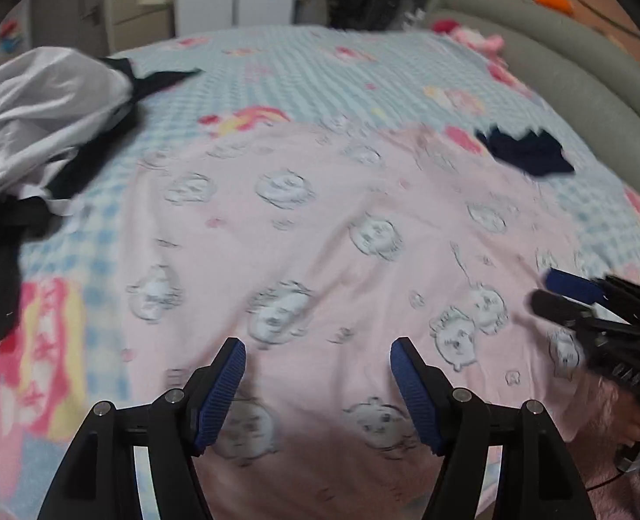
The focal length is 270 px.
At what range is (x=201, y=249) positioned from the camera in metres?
0.166

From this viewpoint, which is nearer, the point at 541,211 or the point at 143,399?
the point at 143,399

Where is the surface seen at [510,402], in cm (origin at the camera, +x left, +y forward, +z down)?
(-12.8, 12.8, 9.3)

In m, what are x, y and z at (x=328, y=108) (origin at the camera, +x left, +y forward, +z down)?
(-0.014, 0.348, -0.220)

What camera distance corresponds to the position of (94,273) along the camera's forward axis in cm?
13.9

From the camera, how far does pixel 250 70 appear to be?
1.522ft

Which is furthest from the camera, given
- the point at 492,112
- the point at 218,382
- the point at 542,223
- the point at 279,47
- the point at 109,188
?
the point at 279,47

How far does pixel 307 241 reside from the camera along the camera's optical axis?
18.0cm

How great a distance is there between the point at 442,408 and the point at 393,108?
440 mm

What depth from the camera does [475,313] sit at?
16.3cm

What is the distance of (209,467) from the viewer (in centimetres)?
9.3

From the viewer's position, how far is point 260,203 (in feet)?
0.642

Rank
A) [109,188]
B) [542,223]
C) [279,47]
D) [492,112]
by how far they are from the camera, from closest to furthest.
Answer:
1. [109,188]
2. [542,223]
3. [492,112]
4. [279,47]

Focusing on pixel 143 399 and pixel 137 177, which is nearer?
pixel 143 399

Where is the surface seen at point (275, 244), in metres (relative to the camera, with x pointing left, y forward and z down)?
(0.029, 0.175, -0.010)

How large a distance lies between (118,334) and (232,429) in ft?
0.287

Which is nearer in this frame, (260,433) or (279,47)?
(260,433)

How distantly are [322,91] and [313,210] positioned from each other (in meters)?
0.319

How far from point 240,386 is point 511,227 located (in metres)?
0.269

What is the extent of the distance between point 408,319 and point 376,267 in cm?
4.0

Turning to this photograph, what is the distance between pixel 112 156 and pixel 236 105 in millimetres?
189

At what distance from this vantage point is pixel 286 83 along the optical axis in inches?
16.27

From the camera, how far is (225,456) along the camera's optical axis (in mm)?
98
